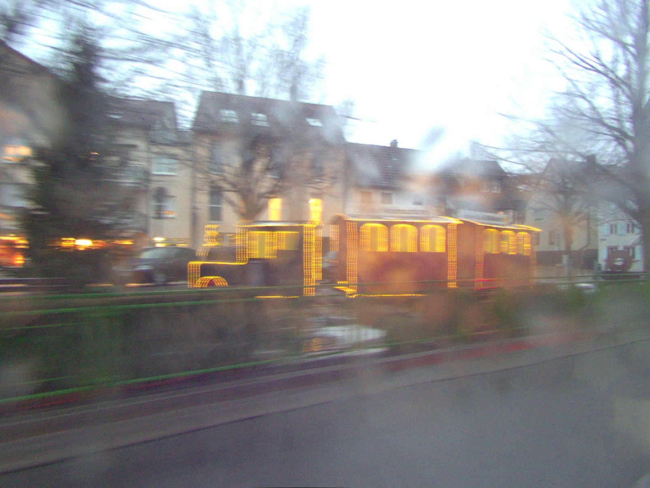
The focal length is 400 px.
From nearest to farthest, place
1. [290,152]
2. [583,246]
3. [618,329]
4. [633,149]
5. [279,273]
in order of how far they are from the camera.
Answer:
[290,152], [618,329], [279,273], [633,149], [583,246]

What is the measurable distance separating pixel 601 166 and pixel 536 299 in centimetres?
610

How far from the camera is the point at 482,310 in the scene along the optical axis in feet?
22.7

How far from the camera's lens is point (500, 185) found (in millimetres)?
14679

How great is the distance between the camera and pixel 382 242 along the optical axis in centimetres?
1048

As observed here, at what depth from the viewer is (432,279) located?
1080cm

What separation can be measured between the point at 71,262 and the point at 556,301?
35.2 ft

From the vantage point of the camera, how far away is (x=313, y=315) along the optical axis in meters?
8.42

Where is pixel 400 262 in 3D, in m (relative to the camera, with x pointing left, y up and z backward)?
(-1.95, -0.47, -10.59)

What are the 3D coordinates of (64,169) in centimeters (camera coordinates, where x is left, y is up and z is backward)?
(705, 194, -1047)

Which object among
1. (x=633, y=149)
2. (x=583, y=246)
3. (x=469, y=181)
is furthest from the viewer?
(x=583, y=246)

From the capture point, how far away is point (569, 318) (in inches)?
311

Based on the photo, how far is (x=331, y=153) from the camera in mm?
6710

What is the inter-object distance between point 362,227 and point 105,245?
7.03 meters

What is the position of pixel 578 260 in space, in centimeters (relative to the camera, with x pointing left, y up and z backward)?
(-2718, -170, -4456)

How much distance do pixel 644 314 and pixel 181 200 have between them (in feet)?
79.0

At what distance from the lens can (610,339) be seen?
7.25 m

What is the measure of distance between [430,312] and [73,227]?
933 centimetres

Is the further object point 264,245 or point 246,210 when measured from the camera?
point 246,210

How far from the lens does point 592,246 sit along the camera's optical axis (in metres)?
40.8

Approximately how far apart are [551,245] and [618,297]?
44.0 meters

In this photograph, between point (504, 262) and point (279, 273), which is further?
point (504, 262)

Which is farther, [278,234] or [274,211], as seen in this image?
[274,211]
